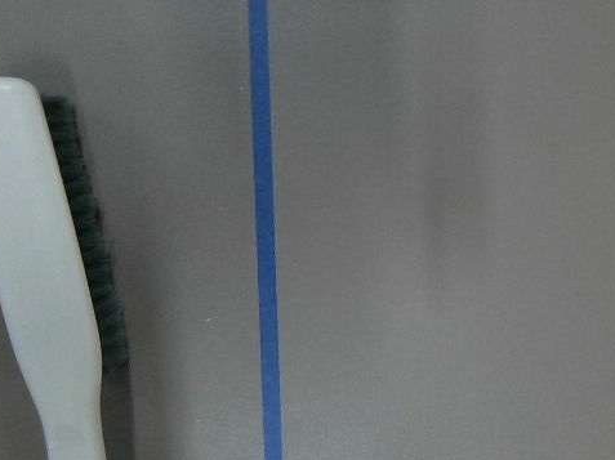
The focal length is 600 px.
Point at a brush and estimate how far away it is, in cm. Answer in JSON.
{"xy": [35, 205], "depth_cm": 26.8}
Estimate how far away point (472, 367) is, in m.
0.34
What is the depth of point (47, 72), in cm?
30.5
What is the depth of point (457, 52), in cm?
32.3
